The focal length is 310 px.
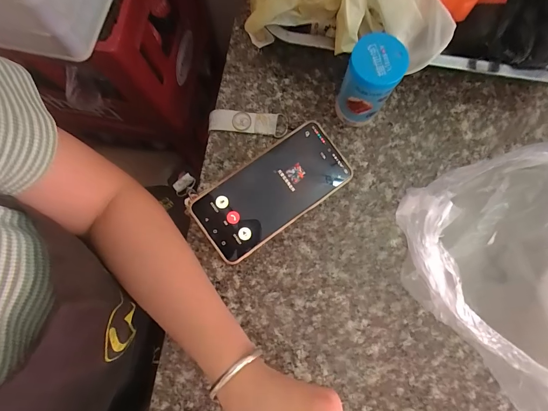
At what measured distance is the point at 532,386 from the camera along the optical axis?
189 mm

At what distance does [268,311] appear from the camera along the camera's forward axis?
12.50 inches

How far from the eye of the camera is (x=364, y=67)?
27.0cm

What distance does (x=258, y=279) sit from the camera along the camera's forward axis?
32.2cm

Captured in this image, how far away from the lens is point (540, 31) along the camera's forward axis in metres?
0.29

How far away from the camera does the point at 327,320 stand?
31.4 cm

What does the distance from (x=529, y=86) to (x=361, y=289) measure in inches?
11.94

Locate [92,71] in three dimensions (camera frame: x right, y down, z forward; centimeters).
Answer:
(-28.6, -21.1, 48.6)

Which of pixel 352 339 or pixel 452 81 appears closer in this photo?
pixel 352 339

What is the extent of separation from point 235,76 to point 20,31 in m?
0.23

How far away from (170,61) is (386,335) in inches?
20.89

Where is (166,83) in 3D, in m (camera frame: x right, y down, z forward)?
(-0.187, -0.213, 0.538)

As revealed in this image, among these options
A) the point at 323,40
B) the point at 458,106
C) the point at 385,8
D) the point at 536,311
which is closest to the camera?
the point at 536,311

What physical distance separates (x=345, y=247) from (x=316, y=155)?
10.2 centimetres

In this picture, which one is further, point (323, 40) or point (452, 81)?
point (452, 81)

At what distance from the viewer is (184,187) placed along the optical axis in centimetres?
34.4

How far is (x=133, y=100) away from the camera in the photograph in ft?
1.59

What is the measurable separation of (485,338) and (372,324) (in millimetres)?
151

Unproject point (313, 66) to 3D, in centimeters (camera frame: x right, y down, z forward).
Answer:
(4.6, -16.4, 36.7)

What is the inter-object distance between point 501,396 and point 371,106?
12.15 inches

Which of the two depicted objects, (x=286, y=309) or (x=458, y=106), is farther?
(x=458, y=106)

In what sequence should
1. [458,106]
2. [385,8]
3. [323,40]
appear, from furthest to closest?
1. [458,106]
2. [323,40]
3. [385,8]

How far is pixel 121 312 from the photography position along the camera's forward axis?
11.57 inches
